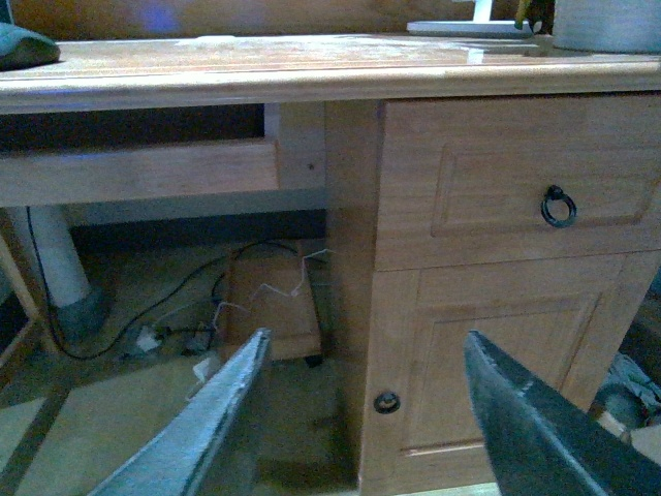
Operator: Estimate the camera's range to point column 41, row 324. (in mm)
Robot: Approximately 1107 millimeters
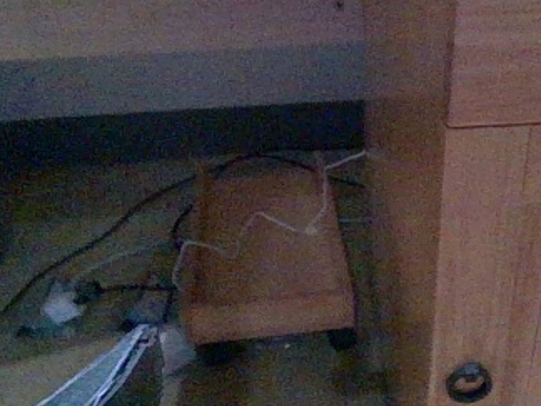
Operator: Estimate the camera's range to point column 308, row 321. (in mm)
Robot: Approximately 1035 millimeters
